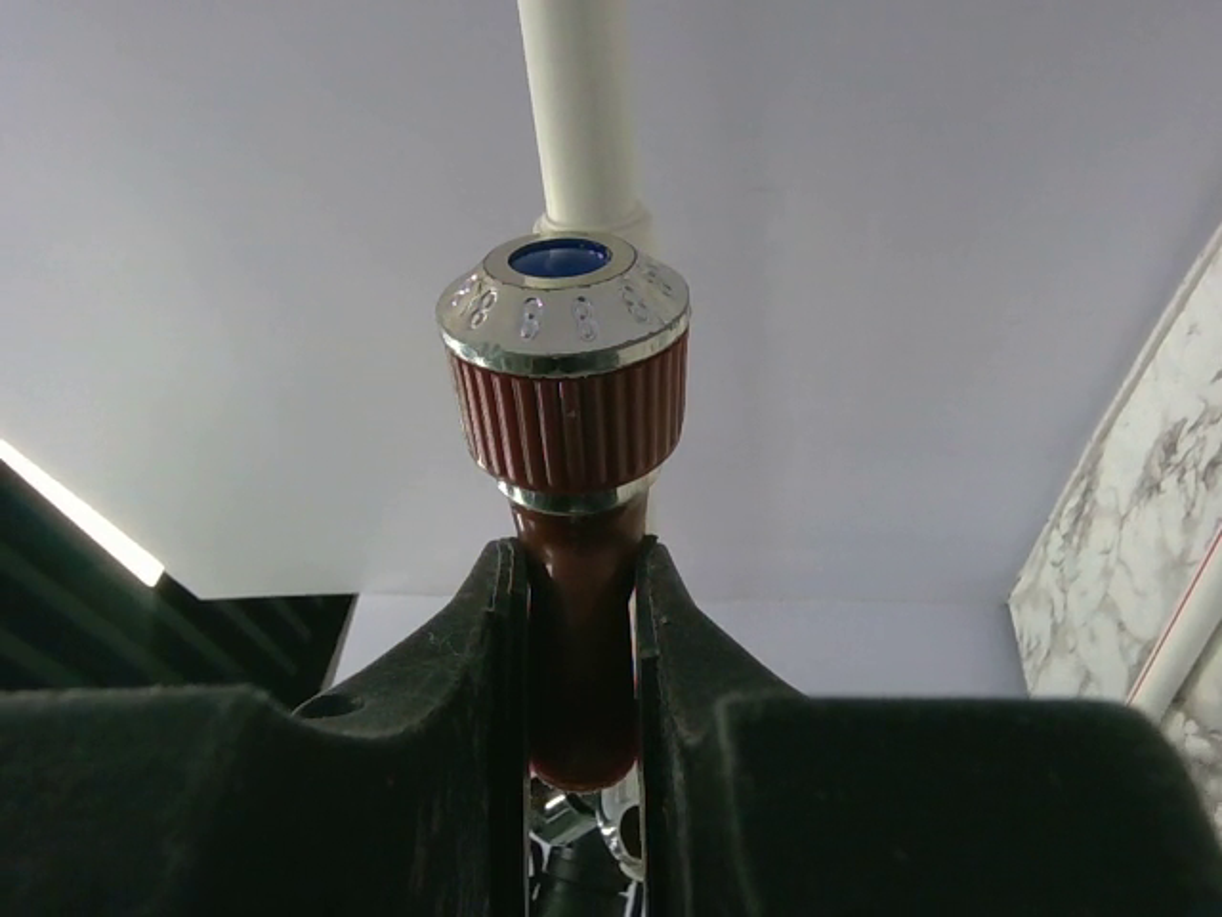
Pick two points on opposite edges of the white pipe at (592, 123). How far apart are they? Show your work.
Actual span: about 2.4 cm
Edge pixels: (534, 128), (629, 120)
Apparent span = sqrt((629 - 534)^2 + (128 - 120)^2) = 95 px
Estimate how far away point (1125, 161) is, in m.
0.513
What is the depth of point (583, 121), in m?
0.183
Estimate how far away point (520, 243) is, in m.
0.116
